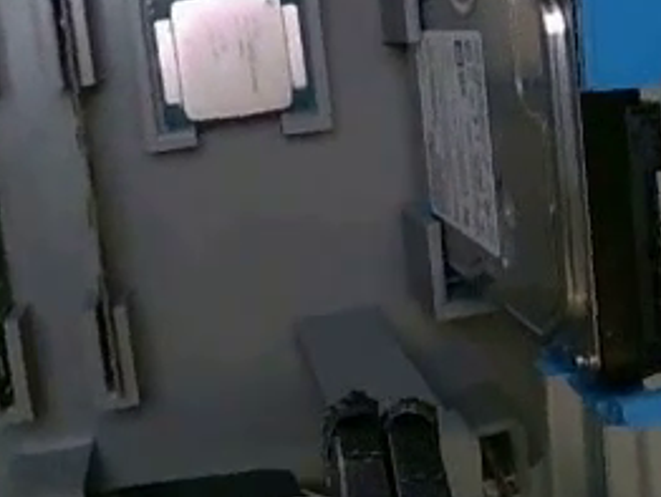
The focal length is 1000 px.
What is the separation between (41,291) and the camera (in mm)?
349

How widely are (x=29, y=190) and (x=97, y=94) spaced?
4.1 centimetres

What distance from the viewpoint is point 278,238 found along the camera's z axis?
0.36 meters

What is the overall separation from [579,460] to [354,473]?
0.30 metres

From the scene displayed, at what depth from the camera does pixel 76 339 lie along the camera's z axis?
0.35 metres

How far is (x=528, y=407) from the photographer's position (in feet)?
1.29

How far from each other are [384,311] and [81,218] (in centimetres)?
11.5

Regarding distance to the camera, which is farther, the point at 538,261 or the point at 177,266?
the point at 177,266

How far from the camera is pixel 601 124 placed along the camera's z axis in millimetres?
217

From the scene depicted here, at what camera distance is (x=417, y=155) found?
1.190 feet

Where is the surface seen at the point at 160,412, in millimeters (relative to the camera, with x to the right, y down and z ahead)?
(-62, 59, 364)

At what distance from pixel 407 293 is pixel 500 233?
0.350 feet

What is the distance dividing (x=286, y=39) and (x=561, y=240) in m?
0.14

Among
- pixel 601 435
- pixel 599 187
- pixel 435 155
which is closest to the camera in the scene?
pixel 599 187

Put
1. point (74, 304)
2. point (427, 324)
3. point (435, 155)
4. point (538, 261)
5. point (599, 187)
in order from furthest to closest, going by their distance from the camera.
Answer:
point (427, 324) > point (74, 304) > point (435, 155) > point (538, 261) > point (599, 187)

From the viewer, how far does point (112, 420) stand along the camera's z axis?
36.2cm

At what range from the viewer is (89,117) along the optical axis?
13.41 inches

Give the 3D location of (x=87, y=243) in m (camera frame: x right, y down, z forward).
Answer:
(-0.086, -0.002, 0.348)

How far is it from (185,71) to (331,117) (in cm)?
5.6

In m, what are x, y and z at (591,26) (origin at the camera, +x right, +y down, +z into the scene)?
(0.055, -0.047, 0.207)

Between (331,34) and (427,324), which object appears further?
(427,324)

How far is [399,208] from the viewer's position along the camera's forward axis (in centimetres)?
36.5
